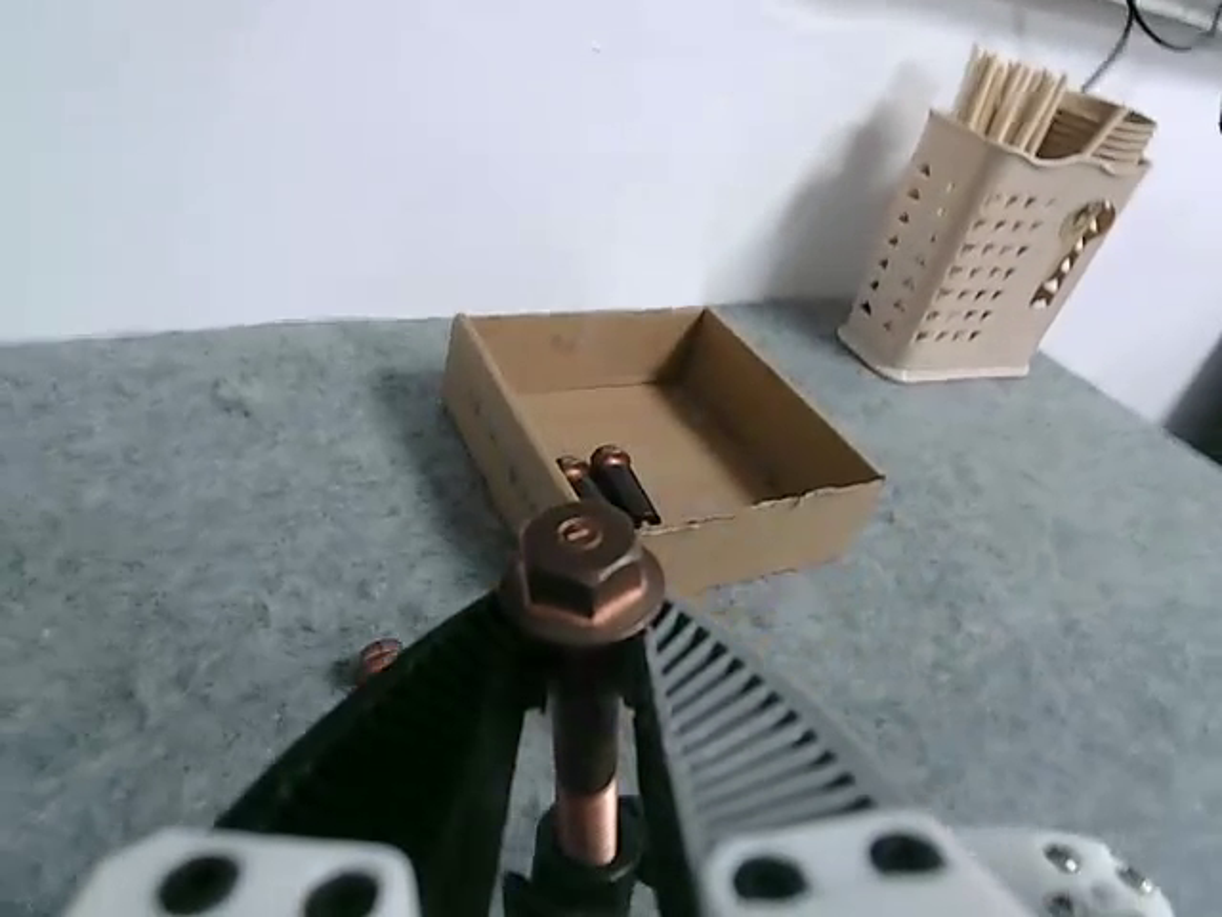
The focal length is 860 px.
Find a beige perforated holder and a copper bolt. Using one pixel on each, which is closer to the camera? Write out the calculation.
Beige perforated holder: pixel (993, 241), depth ≈ 57.1 cm
Copper bolt: pixel (583, 572), depth ≈ 11.2 cm
Depths: 11.2 < 57.1
Closer to the camera: copper bolt
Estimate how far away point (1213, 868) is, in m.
0.329
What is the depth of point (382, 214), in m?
0.479
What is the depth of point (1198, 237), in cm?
93.2
